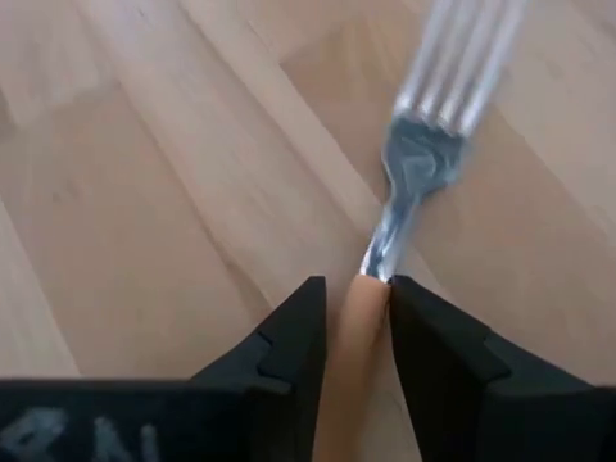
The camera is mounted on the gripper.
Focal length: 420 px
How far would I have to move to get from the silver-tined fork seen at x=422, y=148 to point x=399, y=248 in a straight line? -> about 27 millimetres
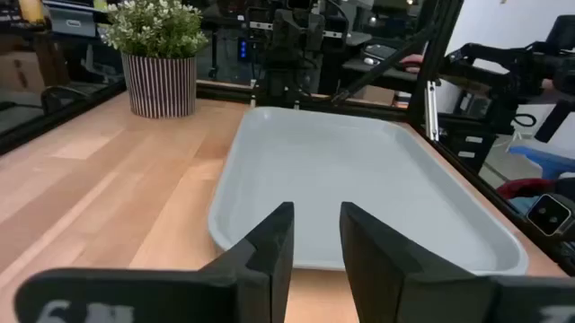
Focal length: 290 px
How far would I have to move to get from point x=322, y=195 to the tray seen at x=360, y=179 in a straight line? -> about 89 millimetres
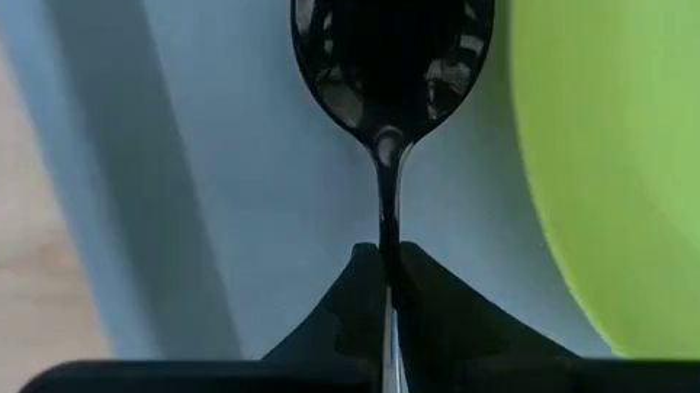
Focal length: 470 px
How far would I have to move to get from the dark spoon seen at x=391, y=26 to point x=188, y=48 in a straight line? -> about 45 millimetres
